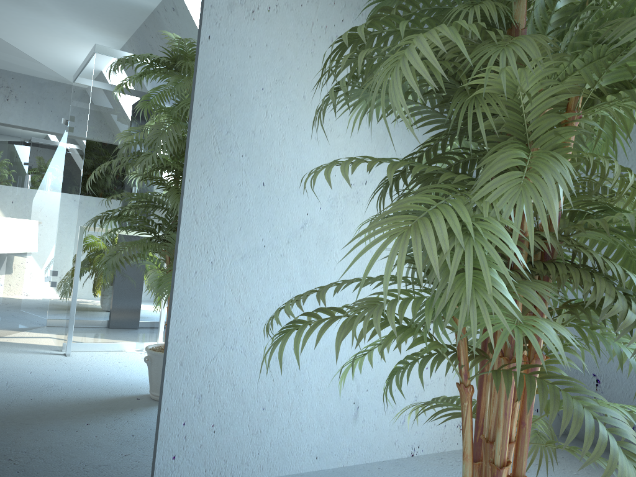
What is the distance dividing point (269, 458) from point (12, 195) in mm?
1258

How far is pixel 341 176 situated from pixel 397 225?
1.39 meters

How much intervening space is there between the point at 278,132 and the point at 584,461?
81.9 inches

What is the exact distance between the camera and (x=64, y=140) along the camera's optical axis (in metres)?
1.66

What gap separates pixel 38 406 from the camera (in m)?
1.65

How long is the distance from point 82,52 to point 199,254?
28.5 inches

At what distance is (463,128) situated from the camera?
1.17 meters

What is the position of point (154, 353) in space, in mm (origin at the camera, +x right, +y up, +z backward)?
(-542, -379, -1823)

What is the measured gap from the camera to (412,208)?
83 cm

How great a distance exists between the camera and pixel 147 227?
180 cm

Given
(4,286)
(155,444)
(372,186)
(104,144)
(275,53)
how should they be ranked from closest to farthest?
(4,286)
(104,144)
(155,444)
(275,53)
(372,186)

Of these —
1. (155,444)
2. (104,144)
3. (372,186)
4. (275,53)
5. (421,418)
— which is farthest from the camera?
(421,418)

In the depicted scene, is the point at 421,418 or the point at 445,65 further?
the point at 421,418

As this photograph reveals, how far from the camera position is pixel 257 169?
198cm

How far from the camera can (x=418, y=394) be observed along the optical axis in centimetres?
243

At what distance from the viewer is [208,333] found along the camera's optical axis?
6.25 ft

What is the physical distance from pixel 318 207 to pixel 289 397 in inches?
28.7

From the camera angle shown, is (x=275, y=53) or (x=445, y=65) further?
(x=275, y=53)

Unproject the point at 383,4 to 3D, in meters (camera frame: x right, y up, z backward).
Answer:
(0.16, 0.59, -1.38)

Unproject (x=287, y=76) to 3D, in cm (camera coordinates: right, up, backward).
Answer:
(-11, 60, -203)

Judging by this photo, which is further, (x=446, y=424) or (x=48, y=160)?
(x=446, y=424)

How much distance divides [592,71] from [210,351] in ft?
4.69

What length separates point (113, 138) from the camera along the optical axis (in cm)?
173
